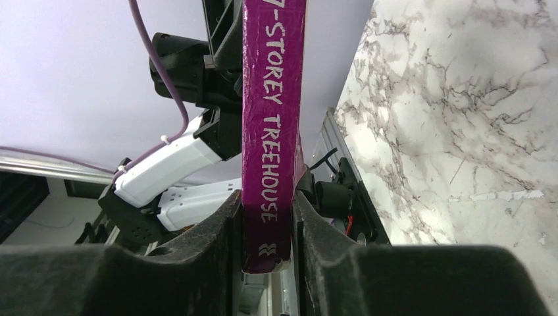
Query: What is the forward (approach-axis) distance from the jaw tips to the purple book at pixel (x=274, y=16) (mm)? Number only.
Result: 20
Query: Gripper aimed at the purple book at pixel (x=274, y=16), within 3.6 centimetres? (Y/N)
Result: N.
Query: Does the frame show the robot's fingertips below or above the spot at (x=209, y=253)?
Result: Above.
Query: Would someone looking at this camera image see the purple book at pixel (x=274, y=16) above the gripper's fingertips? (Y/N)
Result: Y.
